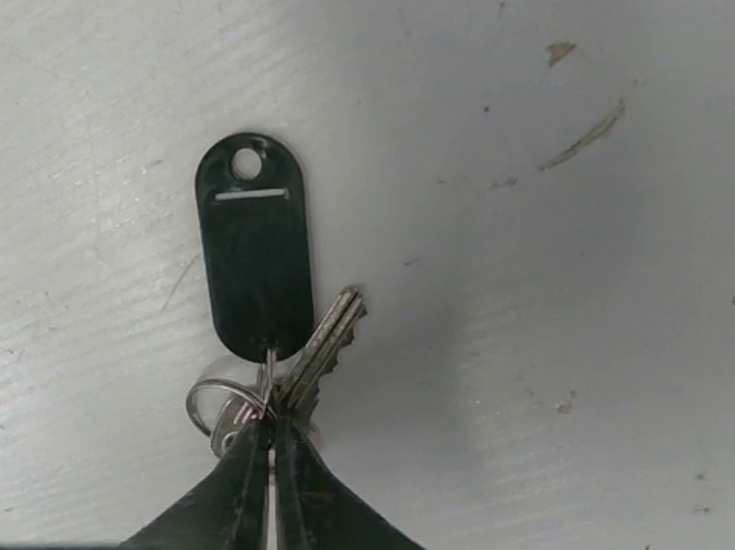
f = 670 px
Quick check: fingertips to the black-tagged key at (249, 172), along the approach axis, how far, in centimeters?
Close to 3.1 centimeters.
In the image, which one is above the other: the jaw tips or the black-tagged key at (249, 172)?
In the image, the black-tagged key at (249, 172) is above the jaw tips.
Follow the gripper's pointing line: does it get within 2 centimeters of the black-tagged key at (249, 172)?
No
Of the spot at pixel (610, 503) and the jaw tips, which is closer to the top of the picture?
The jaw tips are closer to the top edge than the spot at pixel (610, 503).
